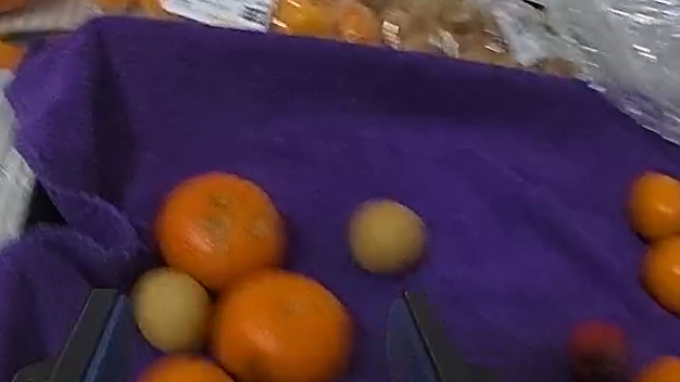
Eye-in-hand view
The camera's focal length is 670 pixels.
Prompt: Edge to edge, how wide is the small yellow fruit seen at x=389, y=238? (in m)
Response: 0.028 meters

Prompt: At what distance from the camera does the small yellow fruit seen at x=389, y=238 appear? (in m)
Response: 0.234 meters

Prompt: Say which is nearer to the lens: the purple cloth or the red fruit seen at x=594, y=345.
Response: The red fruit

